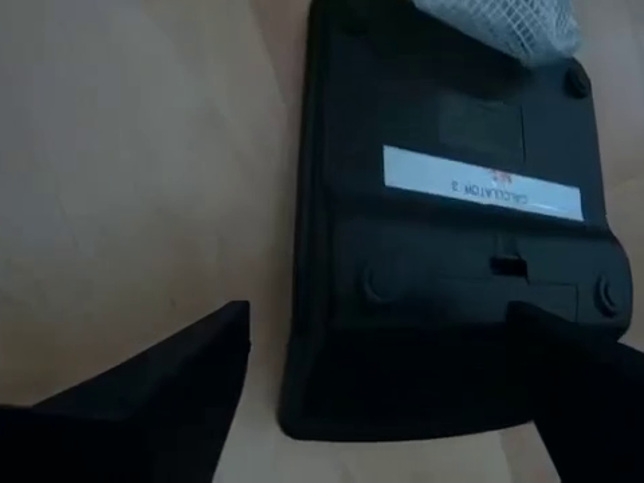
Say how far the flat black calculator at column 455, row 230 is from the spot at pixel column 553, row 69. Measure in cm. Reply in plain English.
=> About 8.1 cm apart.
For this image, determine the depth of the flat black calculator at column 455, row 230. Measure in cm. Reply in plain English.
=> Approximately 11.9 cm.
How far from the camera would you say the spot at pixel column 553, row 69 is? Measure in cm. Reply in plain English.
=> Looks like 15.1 cm.
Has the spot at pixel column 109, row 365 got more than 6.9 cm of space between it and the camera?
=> yes
